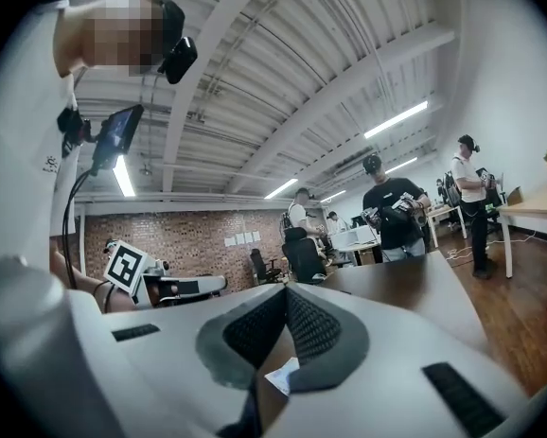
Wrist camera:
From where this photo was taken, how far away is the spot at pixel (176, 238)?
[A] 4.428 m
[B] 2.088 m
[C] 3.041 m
C
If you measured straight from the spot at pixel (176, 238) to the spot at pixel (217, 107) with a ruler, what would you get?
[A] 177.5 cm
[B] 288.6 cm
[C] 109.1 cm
B
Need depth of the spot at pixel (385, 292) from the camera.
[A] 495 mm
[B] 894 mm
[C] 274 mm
A
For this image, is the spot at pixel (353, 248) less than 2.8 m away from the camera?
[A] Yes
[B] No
A
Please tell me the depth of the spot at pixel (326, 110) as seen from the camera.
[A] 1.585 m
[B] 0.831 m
A
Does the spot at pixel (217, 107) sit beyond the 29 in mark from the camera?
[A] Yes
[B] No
A
